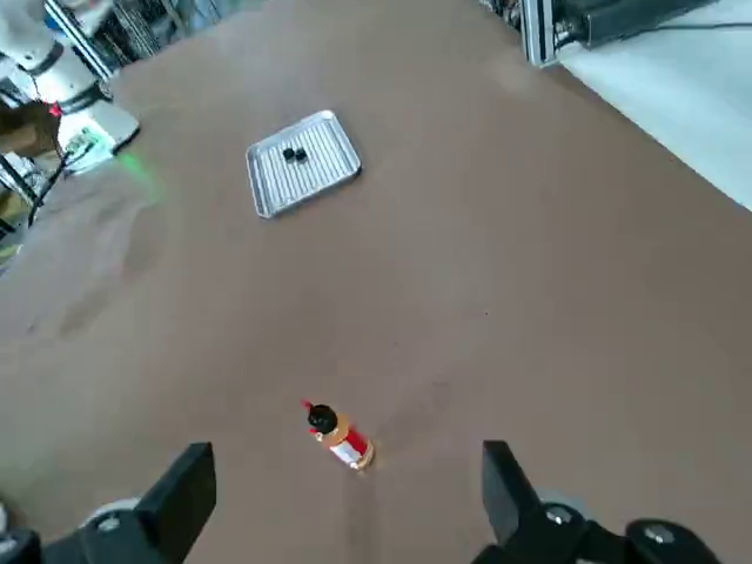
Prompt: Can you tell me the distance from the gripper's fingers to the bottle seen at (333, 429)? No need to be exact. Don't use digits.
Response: ten inches

